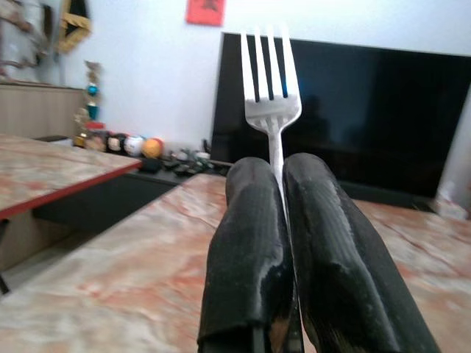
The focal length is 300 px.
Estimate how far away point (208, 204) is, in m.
0.62
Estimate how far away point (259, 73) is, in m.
0.14
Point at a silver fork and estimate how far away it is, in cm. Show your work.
Position in the image: (268, 115)
Edges: (245, 113), (301, 109)
Span in the image = √((301 − 245)² + (113 − 109)²) = 56 px
Real span ≈ 2.3 cm
Distance = focal length × real span / span in the image = 300 × 2.3 / 56 = 12.3 cm
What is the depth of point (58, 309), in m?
0.28
